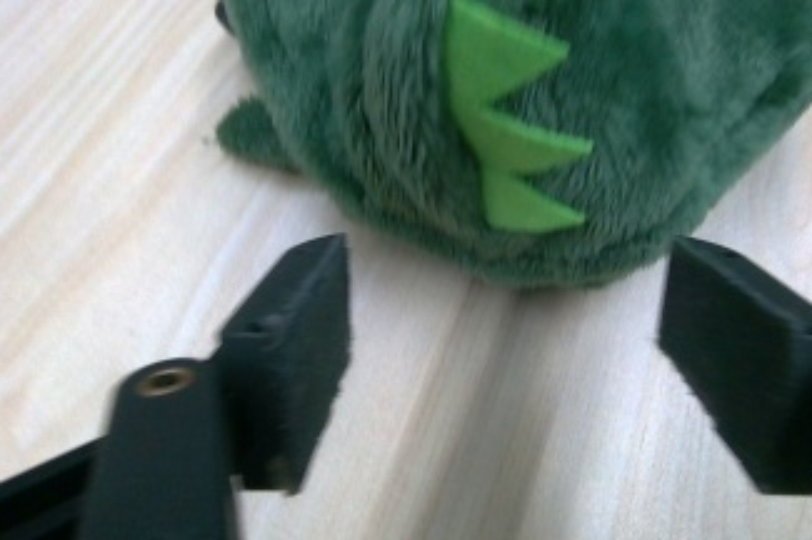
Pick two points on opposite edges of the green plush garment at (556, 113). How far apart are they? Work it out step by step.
True size ~ 15.6 cm
Edge pixels: (231, 113), (798, 113)
Size in the image = 798 - 231 = 567 px
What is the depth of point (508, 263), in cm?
12.4
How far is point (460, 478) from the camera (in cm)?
13.4
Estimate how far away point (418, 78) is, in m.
0.086
